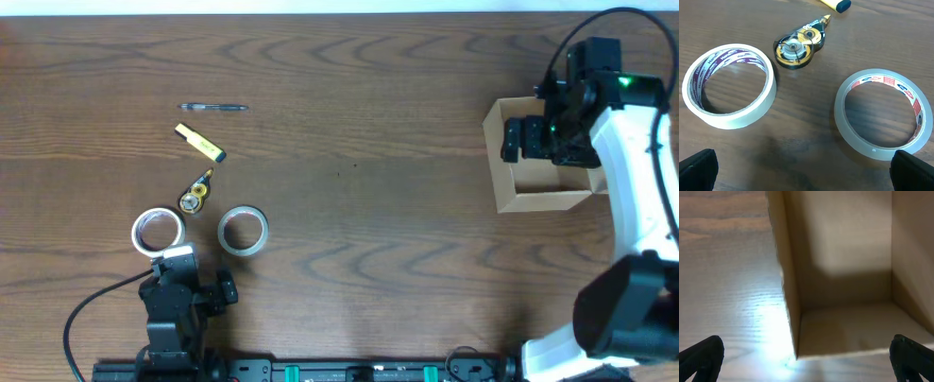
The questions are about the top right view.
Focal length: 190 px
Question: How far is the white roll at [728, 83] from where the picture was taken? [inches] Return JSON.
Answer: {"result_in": 8.2}

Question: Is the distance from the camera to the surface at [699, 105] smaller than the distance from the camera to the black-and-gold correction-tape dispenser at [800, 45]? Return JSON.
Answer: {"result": true}

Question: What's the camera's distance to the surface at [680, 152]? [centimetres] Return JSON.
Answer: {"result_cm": 17.4}

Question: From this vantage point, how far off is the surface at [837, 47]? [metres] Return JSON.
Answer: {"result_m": 0.235}

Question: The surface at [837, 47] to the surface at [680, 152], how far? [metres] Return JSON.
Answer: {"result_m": 0.203}

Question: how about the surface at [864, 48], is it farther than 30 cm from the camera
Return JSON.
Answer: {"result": false}

